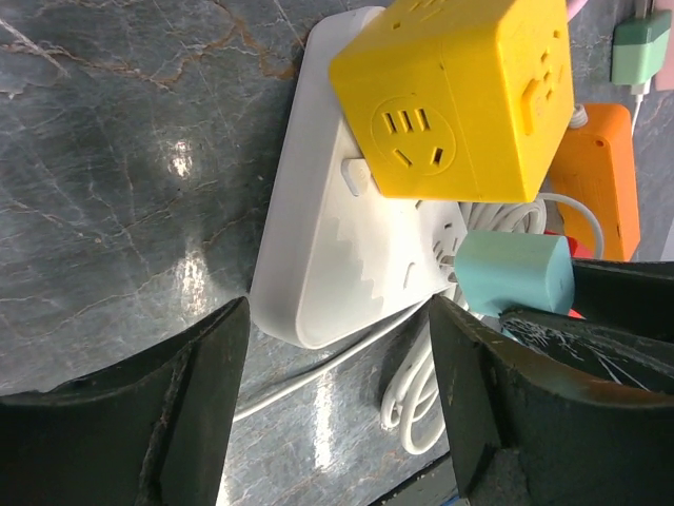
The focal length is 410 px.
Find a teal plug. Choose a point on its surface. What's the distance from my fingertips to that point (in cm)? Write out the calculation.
Where the fingertips would meet: at (338, 306), depth: about 14.9 cm
Teal plug: at (503, 269), depth: about 17.3 cm
Forward = object depth - fingertip depth = 17.3 - 14.9 = 2.4 cm
Right of the fingertips: about 6.9 cm
Down from the fingertips: about -1.2 cm
Distance = sqrt(forward^2 + right^2 + down^2) = sqrt(2.4^2 + 6.9^2 + (-1.2)^2) = 7.4 cm
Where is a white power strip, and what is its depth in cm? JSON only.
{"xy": [350, 255], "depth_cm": 16.4}
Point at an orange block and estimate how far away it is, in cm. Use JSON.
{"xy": [593, 163], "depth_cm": 28.5}
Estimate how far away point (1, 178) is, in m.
0.13
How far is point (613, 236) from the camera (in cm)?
32.0
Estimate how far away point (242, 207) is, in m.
0.18
